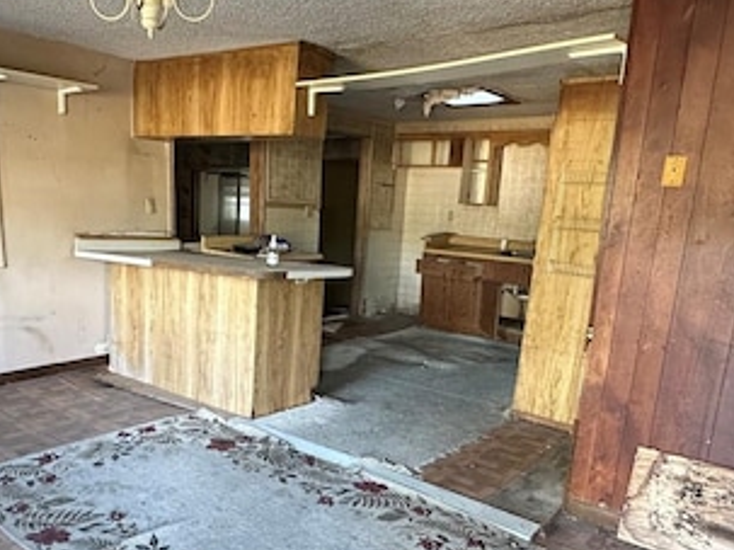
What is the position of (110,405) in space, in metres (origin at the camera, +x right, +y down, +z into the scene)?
(-1.65, 0.85, 3.73)

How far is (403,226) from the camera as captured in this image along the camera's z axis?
759 cm

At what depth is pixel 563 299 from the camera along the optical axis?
3937 mm

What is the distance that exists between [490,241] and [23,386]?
483 centimetres

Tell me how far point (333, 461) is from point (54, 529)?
1.39 m

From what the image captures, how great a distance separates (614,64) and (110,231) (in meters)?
3.45

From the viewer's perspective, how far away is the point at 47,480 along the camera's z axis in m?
2.62

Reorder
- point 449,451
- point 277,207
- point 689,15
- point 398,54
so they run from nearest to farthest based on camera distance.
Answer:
point 689,15 < point 449,451 < point 398,54 < point 277,207

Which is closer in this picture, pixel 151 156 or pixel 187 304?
pixel 187 304

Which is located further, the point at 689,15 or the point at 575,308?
the point at 575,308

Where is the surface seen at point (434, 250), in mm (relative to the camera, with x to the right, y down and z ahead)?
(638, -191, 6712)

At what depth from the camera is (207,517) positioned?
8.04 ft

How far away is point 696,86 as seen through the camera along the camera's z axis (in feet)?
8.45

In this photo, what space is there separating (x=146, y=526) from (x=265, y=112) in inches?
105

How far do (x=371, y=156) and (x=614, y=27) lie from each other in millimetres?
3643

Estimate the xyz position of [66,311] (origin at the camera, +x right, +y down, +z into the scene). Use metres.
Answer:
(-2.22, 0.28, 4.33)

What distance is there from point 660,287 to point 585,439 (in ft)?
2.35

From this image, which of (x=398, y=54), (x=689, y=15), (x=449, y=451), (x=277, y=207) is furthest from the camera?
(x=277, y=207)

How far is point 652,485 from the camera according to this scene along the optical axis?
8.59 ft

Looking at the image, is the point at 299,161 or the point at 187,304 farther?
the point at 299,161

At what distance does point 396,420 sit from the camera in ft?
12.5

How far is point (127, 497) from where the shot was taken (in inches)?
100

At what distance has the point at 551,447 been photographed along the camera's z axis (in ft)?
11.8
